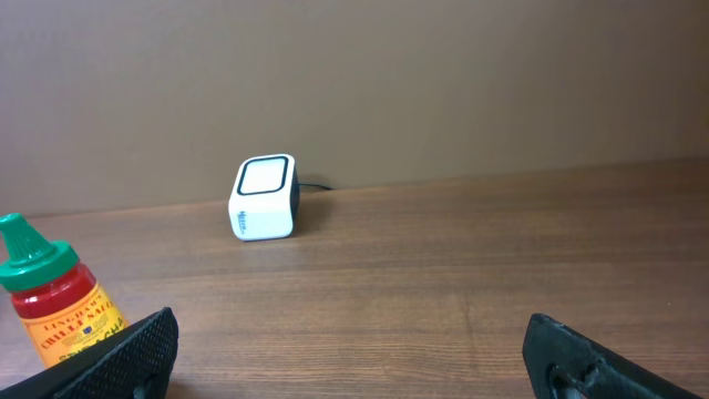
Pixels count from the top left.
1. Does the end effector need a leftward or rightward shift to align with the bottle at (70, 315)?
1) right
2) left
2) left
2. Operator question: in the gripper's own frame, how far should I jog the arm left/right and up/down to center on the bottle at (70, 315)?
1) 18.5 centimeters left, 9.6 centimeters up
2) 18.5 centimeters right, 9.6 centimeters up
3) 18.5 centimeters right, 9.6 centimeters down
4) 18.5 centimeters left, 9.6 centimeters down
4) 18.5 centimeters left, 9.6 centimeters down
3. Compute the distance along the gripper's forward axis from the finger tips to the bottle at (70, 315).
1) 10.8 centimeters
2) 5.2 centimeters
1) 10.8 centimeters
